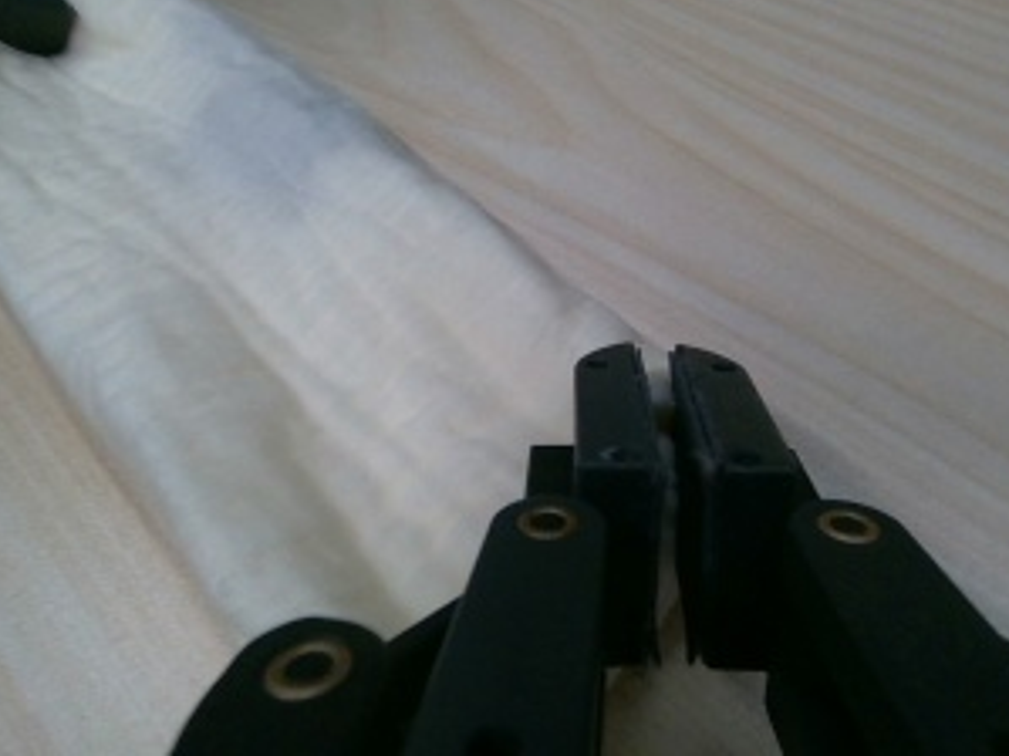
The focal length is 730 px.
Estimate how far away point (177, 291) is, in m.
0.127
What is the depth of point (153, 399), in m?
0.108
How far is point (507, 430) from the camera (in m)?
0.100
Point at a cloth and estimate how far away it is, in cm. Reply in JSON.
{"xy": [308, 342], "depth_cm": 11.6}
